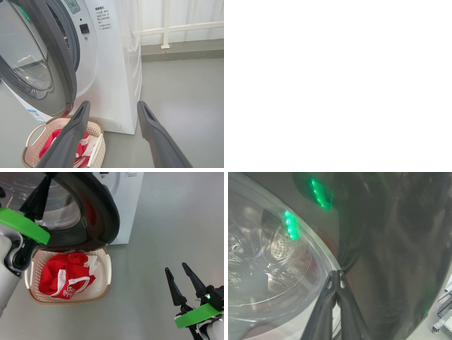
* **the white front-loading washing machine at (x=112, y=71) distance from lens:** 0.37 meters
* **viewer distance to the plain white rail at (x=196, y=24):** 1.06 meters
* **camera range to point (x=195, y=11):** 1.04 meters
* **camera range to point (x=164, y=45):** 1.20 meters
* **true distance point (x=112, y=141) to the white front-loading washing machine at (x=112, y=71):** 0.37 meters
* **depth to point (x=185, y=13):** 1.10 meters
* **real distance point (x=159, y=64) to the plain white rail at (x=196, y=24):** 0.45 meters
